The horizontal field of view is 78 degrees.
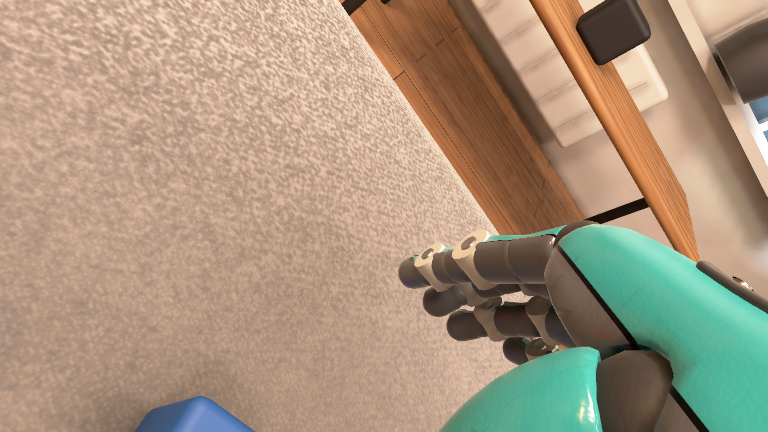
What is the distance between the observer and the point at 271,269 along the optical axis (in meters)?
0.295

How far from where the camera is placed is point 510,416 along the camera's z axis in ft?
0.180

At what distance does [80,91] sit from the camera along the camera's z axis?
0.248 m

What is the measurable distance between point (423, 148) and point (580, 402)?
445mm

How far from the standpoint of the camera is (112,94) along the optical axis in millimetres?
260

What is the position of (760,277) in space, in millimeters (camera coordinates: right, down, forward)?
(2016, 329, 2563)

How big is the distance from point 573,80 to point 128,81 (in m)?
2.270

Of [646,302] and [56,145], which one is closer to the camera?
[646,302]

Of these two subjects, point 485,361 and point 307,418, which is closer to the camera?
point 307,418

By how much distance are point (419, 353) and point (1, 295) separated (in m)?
0.262

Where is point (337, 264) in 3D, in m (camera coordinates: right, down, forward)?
(-0.033, 0.034, 0.338)

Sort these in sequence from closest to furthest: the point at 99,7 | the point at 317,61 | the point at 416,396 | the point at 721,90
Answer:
1. the point at 99,7
2. the point at 416,396
3. the point at 317,61
4. the point at 721,90

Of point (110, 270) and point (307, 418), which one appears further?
point (307, 418)

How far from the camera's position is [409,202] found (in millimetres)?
433

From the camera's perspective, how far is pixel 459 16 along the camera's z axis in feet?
8.047

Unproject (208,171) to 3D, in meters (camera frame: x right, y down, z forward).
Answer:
(-0.105, -0.027, 0.287)

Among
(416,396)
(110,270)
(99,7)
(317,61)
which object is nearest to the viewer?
(110,270)

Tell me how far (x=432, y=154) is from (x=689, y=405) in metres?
0.459

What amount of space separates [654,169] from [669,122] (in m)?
1.033

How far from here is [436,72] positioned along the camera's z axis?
6.542 ft

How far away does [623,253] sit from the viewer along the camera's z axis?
6.9 centimetres

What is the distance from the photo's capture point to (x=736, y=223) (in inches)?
97.12

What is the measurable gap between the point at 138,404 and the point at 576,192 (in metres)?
2.778
